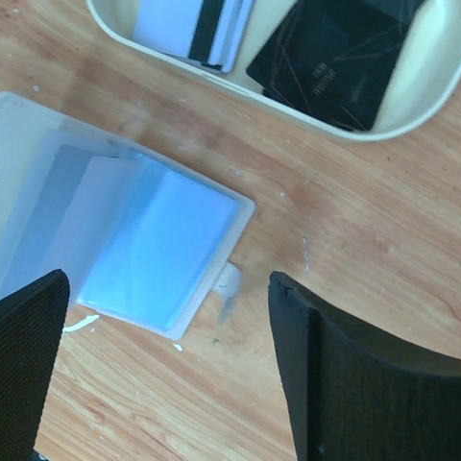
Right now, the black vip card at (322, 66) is 152 mm from the gripper tips.
